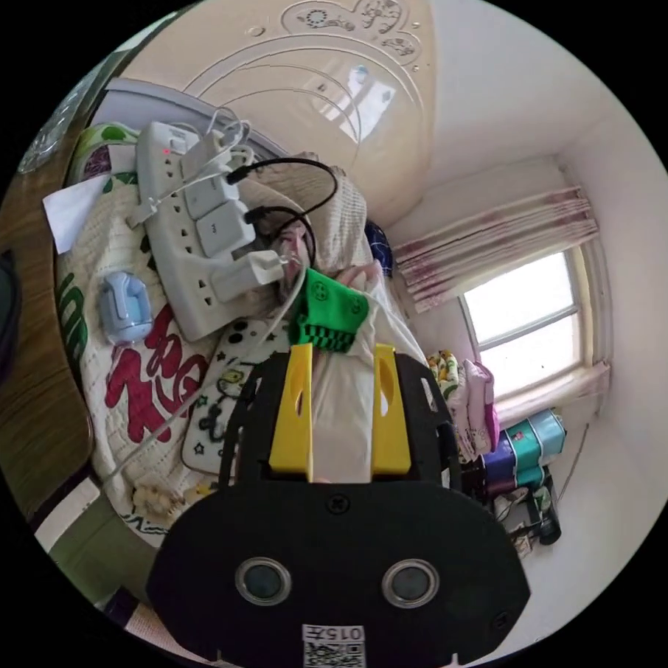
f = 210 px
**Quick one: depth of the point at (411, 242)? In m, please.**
Estimated at 1.92m.

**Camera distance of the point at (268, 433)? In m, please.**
Somewhere near 0.07m.

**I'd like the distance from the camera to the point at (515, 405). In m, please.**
Estimated at 1.96m.

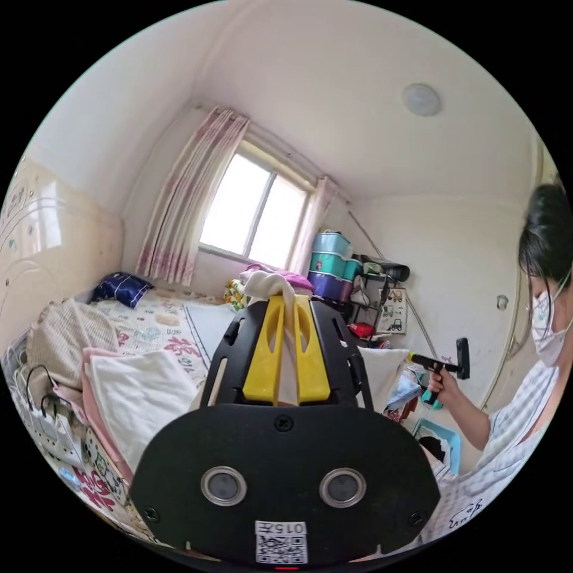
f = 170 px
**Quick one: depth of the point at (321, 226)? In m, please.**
Estimated at 3.02m.

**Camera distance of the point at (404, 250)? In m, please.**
Somewhere near 2.49m.

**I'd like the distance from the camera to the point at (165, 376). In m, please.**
Estimated at 0.39m.

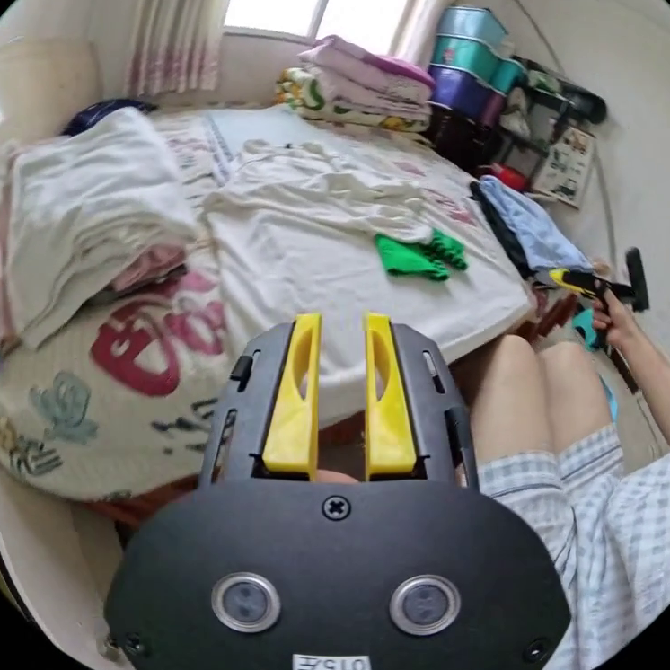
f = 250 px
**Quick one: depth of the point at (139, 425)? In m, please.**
Estimated at 0.23m.

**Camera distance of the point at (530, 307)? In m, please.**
Somewhere near 0.50m.

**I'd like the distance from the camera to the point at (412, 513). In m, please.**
Estimated at 0.05m.

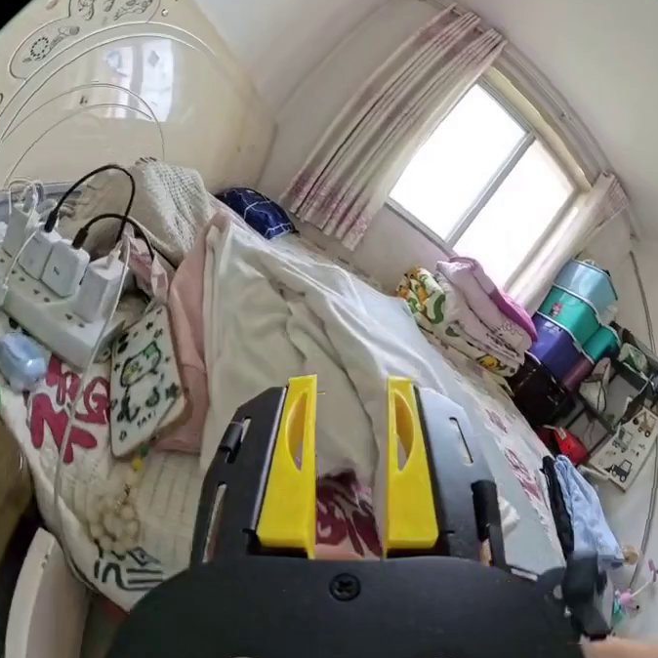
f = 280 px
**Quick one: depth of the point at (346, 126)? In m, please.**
Estimated at 1.84m.

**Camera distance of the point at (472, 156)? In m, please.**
Somewhere near 2.14m.

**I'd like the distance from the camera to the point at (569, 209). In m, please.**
Estimated at 2.17m.

